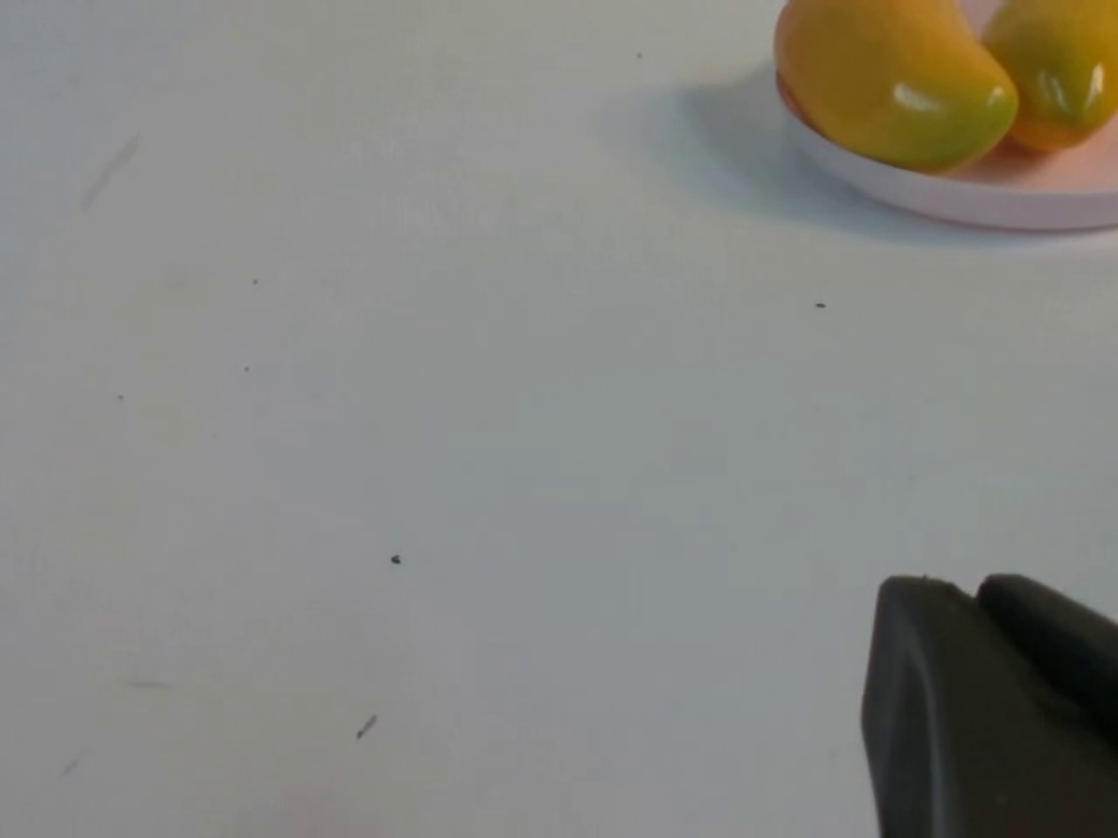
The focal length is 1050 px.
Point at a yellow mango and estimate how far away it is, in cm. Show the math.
Location: (895, 79)
Edges: (783, 85), (1012, 85)
Size in the image = 1012 - 783 = 229 px
True size: about 7.4 cm
Distance from the camera = focal length * true size / size in the image = 1050 * 7.4 / 229 = 33.9 cm
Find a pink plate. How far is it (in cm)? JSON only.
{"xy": [1042, 201], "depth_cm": 32.3}
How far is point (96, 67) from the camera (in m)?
0.47
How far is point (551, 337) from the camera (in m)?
0.30
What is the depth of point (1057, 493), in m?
0.25
